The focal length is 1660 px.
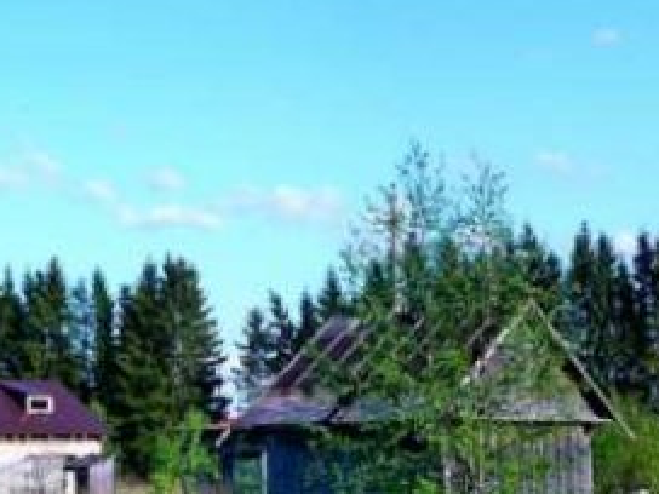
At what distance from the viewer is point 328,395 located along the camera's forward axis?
2757 cm

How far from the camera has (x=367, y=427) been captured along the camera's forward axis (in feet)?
80.4

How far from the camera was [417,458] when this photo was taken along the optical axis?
23856mm

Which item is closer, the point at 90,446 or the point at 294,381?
the point at 294,381

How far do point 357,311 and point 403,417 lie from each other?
6.83 feet

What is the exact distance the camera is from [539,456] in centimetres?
2412

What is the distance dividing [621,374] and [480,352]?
53.8 m

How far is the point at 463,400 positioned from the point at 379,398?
143 centimetres

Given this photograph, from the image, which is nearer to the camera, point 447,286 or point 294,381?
point 447,286

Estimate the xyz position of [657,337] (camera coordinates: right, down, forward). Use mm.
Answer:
(15092, 4185, 76168)

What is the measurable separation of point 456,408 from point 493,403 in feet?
1.87

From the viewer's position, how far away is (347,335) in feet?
90.6

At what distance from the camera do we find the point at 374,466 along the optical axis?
954 inches

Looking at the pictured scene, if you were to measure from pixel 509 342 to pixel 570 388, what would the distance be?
2.37 m

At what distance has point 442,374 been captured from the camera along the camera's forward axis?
23.5 meters

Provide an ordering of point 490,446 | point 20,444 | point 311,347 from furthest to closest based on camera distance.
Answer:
point 20,444
point 311,347
point 490,446

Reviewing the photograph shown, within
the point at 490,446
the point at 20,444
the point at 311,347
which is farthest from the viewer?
the point at 20,444

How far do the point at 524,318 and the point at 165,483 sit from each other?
22.6 feet

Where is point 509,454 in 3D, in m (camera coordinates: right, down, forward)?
(2.61, 3.00, 23.85)

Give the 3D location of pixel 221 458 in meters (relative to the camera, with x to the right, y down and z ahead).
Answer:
(-2.72, 5.34, 41.47)

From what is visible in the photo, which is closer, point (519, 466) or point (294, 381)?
point (519, 466)

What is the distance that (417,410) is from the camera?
77.1ft

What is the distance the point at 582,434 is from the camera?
26.7 metres
